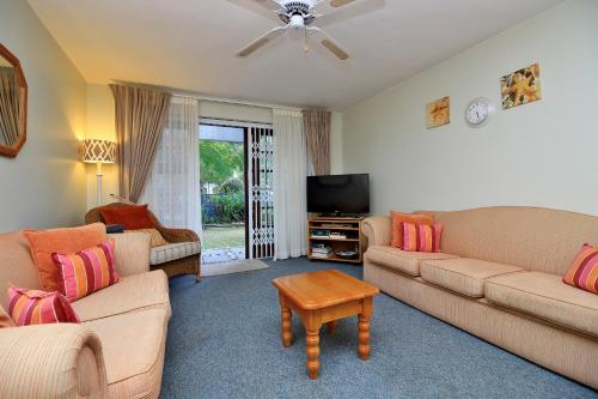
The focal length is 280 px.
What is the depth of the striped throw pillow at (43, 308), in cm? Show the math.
Edges: (7, 309), (74, 309)
Physical span ≈ 22.2 cm
Apparent span = 74 - 7 = 67 px
Depth = focal length · physical span / apparent span = 280 · 22.2 / 67 = 92.8 cm
